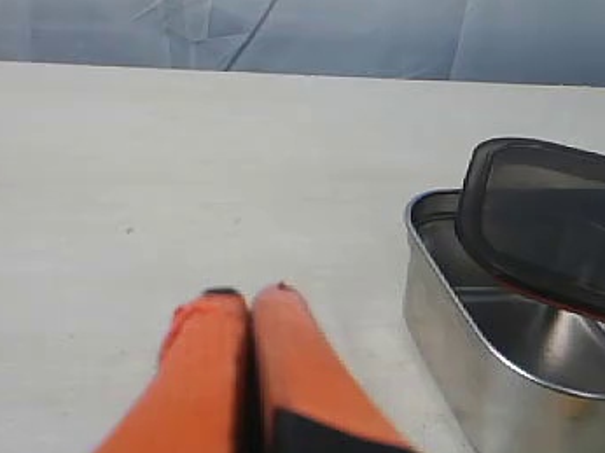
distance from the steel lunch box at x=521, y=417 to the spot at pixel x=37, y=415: 20 cm
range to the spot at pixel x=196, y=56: 77 cm
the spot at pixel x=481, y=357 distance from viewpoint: 36 cm
